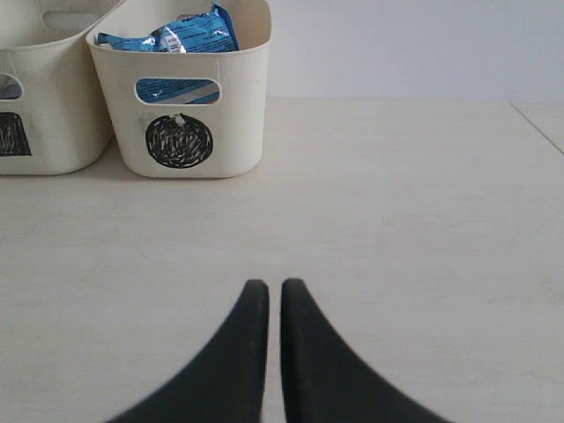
1. How wide does the black scribble at pixel (179, 140) measure?
[A] 6.6 centimetres
[B] 3.3 centimetres
[C] 4.6 centimetres
A
2. The circle bin at pixel (226, 128) is how far from the camera?
[A] 190.7 centimetres
[B] 91.1 centimetres
[C] 43.6 centimetres
[D] 20.8 centimetres
C
